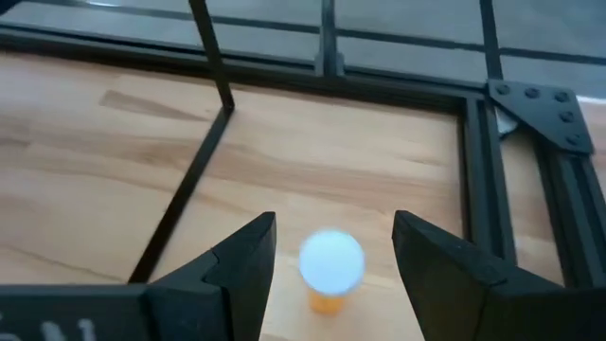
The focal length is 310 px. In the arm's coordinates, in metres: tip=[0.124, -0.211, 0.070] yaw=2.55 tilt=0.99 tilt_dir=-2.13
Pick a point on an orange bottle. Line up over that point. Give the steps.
Orange bottle: pixel (329, 270)
Going straight down, the gripper lands at: (335, 249)
Offset right in the picture ≈ -0.003 m
Offset up in the picture ≈ -0.008 m
Picture right, in the arm's axes = (cos(yaw), sin(yaw)) = (cos(2.55), sin(2.55)) = (-0.830, 0.558)
Picture up, in the arm's axes = (-sin(yaw), cos(yaw)) = (-0.558, -0.830)
Move = offset right · picture right + offset up · picture up = -0.003 · (-0.830, 0.558) + (-0.008) · (-0.558, -0.830) = (0.007, 0.005) m
Goal = tip + move = (0.124, -0.211) + (0.007, 0.005) = (0.131, -0.206) m
Distance to move = √(0.007² + 0.005²) = 0.009 m
Lined up before the move (within 0.02 m)? 0.009 < 0.02, so yes
